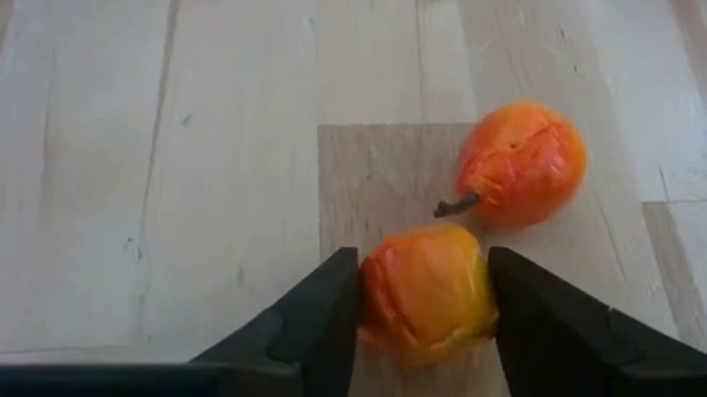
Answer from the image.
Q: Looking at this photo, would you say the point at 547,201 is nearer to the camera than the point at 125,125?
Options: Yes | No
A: Yes
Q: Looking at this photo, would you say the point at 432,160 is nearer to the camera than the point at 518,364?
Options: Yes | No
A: No
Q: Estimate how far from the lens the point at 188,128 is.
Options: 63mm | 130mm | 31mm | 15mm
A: 130mm
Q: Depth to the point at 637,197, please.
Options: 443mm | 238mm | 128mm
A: 128mm
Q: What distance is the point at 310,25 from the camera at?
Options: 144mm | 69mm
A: 144mm
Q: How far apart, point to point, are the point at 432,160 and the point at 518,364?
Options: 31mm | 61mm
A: 61mm
